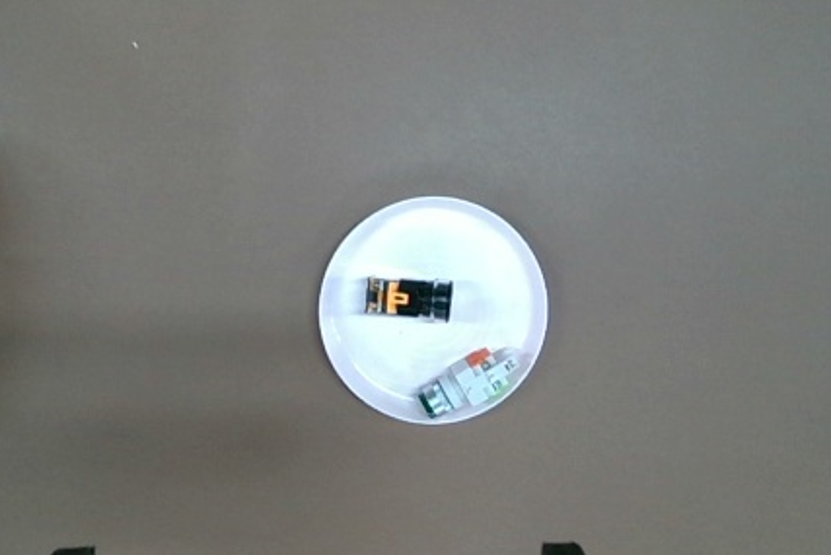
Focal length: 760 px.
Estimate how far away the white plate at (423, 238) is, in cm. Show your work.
Real size ≈ 18.3 cm
Edge pixels: (320, 310), (545, 310)
Size in pixels = 545 - 320 = 225 px
Distance = focal length * real size / size in pixels = 760 * 18.3 / 225 = 61.8 cm
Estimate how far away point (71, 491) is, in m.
0.639
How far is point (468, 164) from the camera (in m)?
0.614
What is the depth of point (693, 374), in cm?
62.9
